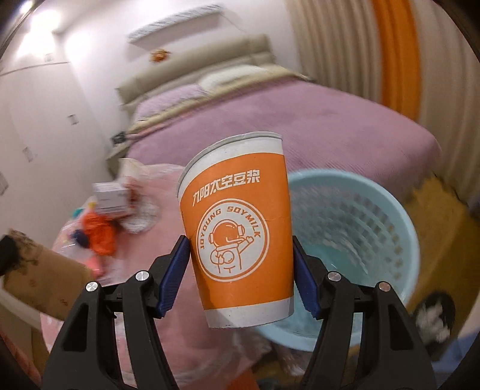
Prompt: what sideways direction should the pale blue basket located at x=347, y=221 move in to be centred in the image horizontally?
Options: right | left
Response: left

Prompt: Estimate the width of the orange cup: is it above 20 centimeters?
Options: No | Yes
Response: No

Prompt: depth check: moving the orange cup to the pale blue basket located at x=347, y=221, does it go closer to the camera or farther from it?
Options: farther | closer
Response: farther

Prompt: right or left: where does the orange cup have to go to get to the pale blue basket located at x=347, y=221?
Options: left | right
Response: right

